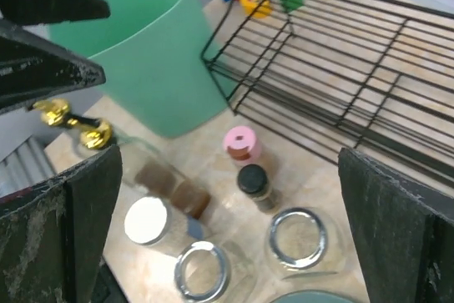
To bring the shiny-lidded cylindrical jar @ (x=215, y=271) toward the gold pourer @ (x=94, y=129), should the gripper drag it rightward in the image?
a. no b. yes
a
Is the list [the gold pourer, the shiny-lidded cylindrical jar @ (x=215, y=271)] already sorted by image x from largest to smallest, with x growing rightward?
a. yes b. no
b
